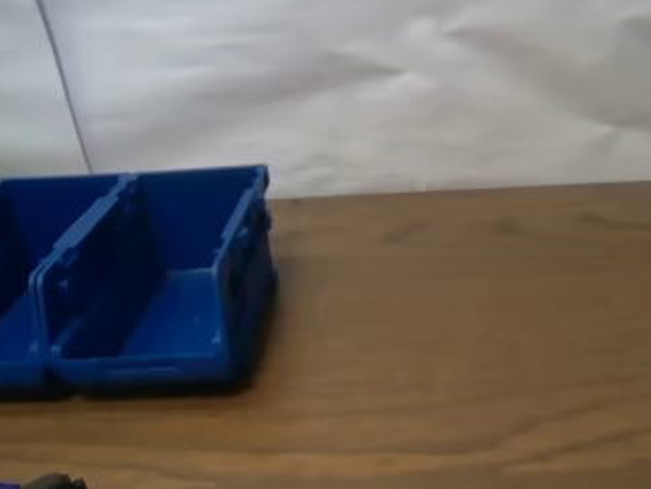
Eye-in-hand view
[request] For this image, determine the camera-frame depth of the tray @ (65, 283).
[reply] 38.1 cm.
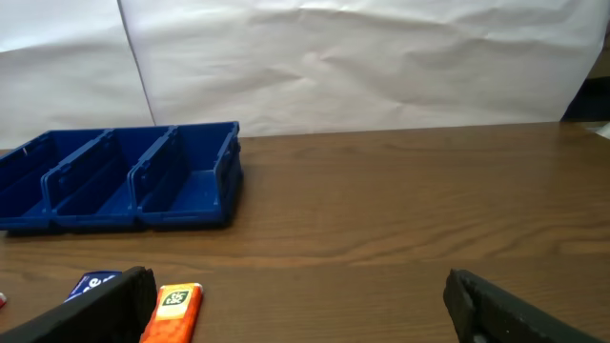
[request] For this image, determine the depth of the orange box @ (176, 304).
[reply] 26.8 cm.
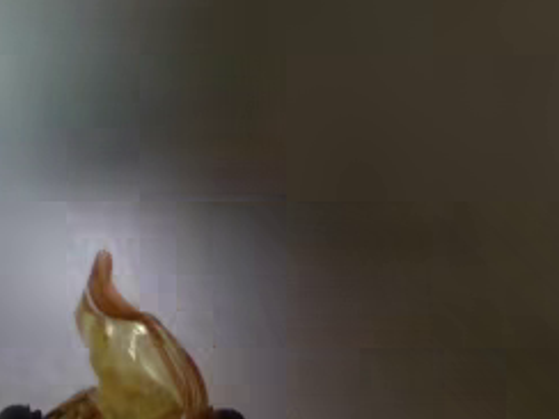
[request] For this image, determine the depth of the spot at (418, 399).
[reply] 23.8 cm.
